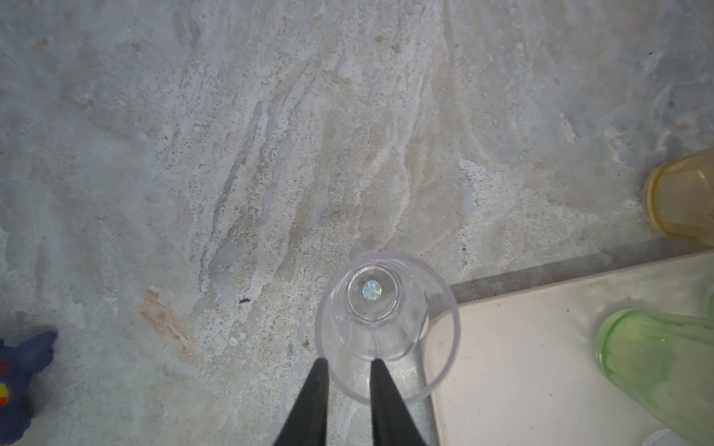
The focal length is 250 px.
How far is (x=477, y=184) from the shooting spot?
18.3cm

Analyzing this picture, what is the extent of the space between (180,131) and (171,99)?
22 mm

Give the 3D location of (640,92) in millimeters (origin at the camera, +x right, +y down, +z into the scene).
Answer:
(214, -95, 186)

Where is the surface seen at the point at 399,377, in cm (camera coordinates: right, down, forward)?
(3.5, 10.0, 18.0)

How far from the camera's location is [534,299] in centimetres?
18.0

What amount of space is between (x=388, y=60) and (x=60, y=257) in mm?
269

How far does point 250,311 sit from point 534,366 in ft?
0.68

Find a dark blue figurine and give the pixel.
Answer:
[19,382]

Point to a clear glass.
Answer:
(386, 328)

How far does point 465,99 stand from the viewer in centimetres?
18.3

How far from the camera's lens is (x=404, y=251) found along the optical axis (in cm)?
18.2

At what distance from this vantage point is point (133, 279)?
0.18 metres

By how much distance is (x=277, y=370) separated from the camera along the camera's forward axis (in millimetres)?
180

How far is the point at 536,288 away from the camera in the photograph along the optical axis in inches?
6.83

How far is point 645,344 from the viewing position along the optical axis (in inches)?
5.92

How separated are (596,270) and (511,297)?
0.242ft
